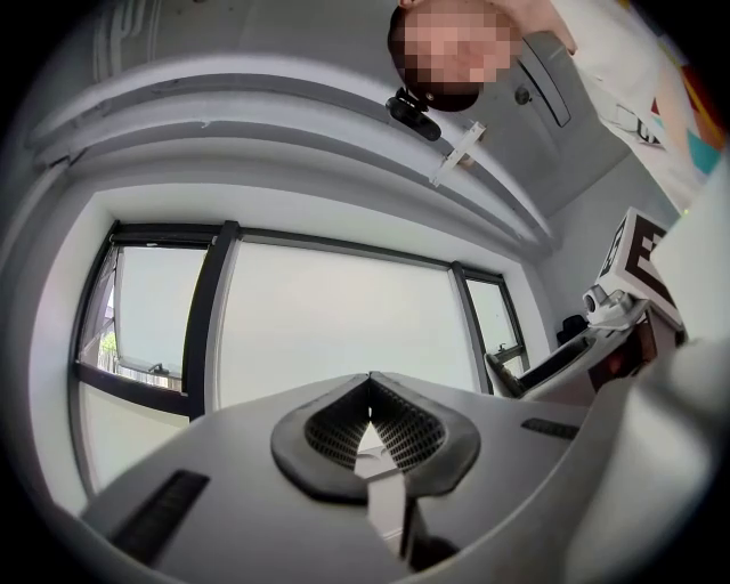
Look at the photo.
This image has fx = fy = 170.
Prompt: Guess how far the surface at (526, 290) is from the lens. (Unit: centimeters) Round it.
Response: The surface at (526, 290) is at a depth of 147 centimeters.

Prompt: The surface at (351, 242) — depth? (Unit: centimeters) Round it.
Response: The depth of the surface at (351, 242) is 107 centimeters.

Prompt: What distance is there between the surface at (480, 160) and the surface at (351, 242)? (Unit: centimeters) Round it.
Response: distance from the surface at (480, 160) to the surface at (351, 242) is roughly 93 centimeters

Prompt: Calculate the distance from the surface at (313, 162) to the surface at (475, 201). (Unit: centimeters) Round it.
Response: Going straight from the surface at (313, 162) to the surface at (475, 201) covers 109 centimeters.

